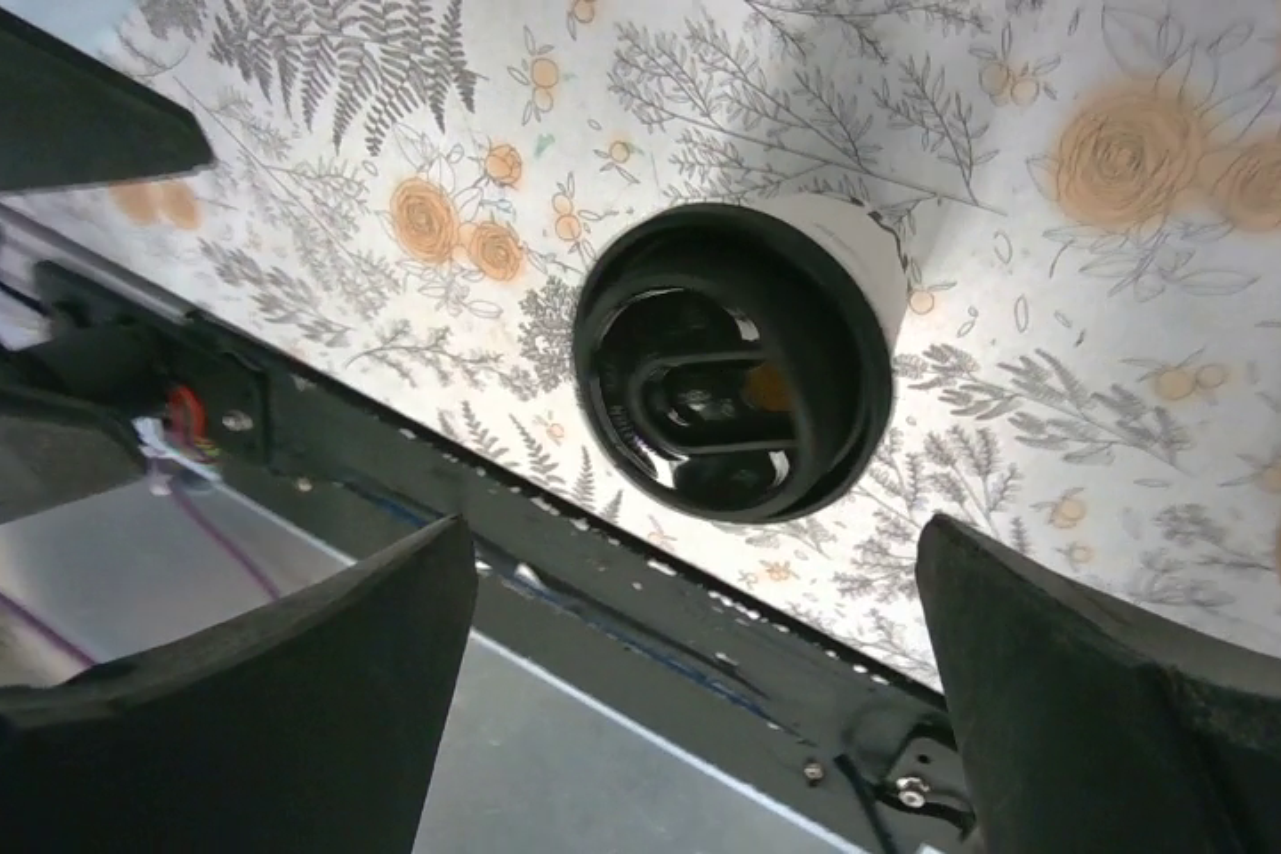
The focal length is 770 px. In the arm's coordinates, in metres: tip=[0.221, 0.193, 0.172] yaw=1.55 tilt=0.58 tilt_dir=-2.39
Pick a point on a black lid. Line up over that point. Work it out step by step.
Black lid: at (732, 365)
Going straight down, the gripper lands at: (773, 435)
Gap right in the image ≈ -0.011 m
Gap up in the image ≈ 0.016 m
Image right, in the arm's axes = (cos(yaw), sin(yaw)) = (cos(1.55), sin(1.55)) = (0.021, 1.000)
Image up, in the arm's axes = (-sin(yaw), cos(yaw)) = (-1.000, 0.021)
Move = gap right × image right + gap up × image up = -0.011 × (0.021, 1.000) + 0.016 × (-1.000, 0.021) = (-0.016, -0.011) m
Goal = tip + move = (0.221, 0.193) + (-0.016, -0.011) = (0.205, 0.182) m
Length of the move = √((-0.016)² + (-0.011)²) = 0.019 m
Lined up to begin with (within 0.02 m)? 0.019 < 0.02, so yes
